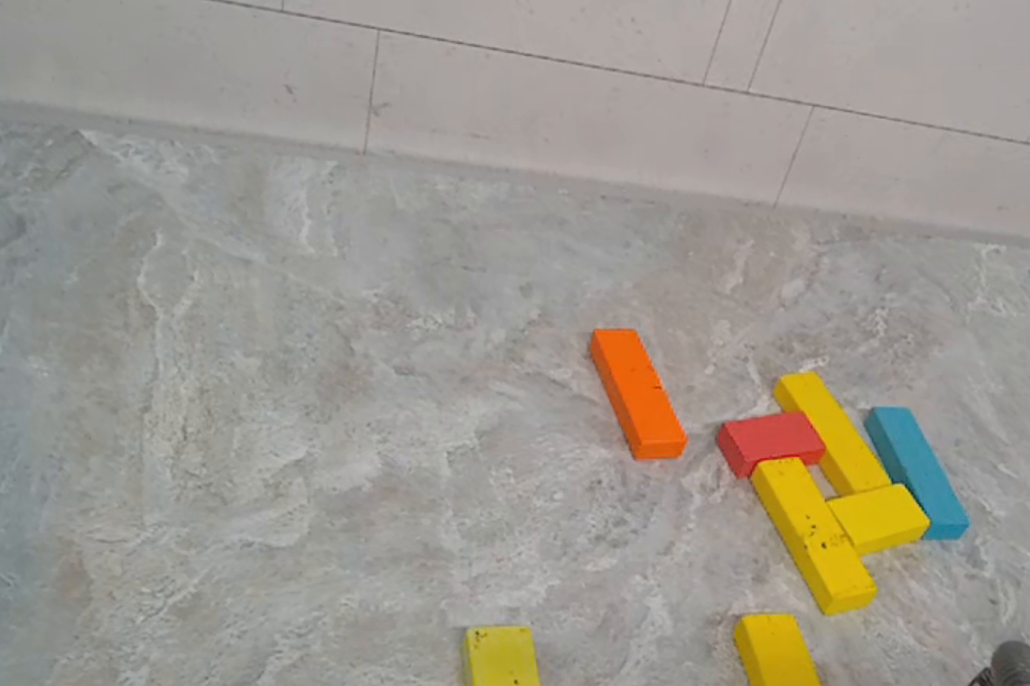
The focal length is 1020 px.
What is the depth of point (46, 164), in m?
0.56
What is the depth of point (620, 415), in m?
0.57
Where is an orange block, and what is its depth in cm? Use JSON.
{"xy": [649, 421], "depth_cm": 55.9}
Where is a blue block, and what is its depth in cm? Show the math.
Position in the image: (892, 428)
Edges: (880, 407), (953, 538)
Size in the image = √((953 - 880)² + (538 - 407)²) = 150 px
True size ≈ 8.9 cm
Depth = focal length × true size / size in the image = 1020 × 8.9 / 150 = 60.5 cm
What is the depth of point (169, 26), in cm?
60.4
